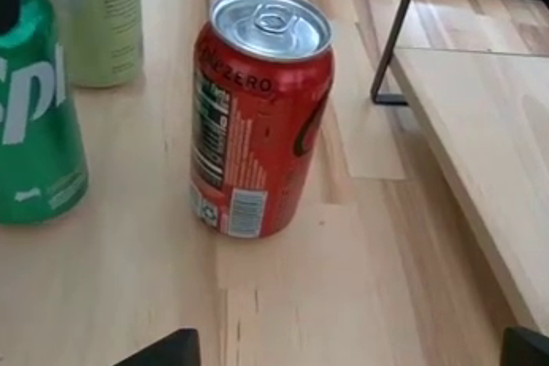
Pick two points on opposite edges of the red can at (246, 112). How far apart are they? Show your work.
True size ~ 6.0 cm
Opposite edges: (193, 112), (322, 114)
Size in pixels = sqrt((322 - 193)**2 + (114 - 112)**2) = 129 px
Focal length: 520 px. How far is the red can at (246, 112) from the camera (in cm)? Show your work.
Depth = focal length * true size / size in pixels = 520 * 6.0 / 129 = 24.2 cm
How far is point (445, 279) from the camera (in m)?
0.319
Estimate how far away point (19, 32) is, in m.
0.202
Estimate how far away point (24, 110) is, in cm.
22.4
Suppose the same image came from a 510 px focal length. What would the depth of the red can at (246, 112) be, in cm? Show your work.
Depth = focal length * true size / size in pixels = 510 * 6.0 / 129 = 23.7 cm
